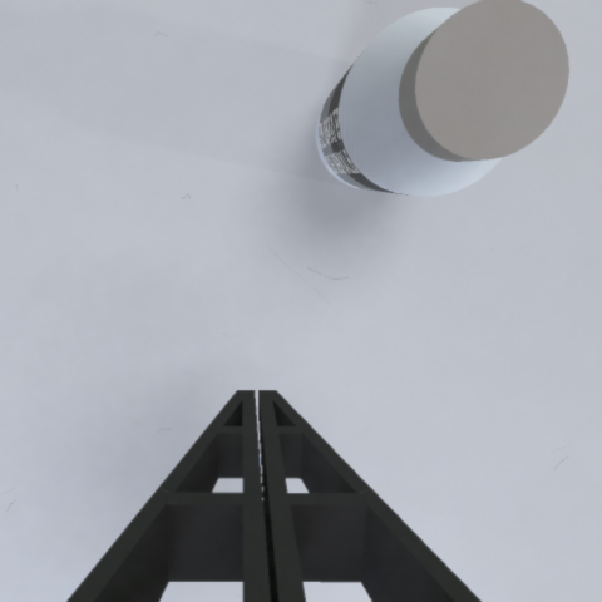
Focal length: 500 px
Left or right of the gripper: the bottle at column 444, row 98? right
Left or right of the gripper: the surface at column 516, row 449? right
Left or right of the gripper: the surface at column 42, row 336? left
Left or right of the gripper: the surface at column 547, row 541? right
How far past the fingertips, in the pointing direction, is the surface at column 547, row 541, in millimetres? 85
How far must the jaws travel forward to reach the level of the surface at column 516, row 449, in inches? 3.4
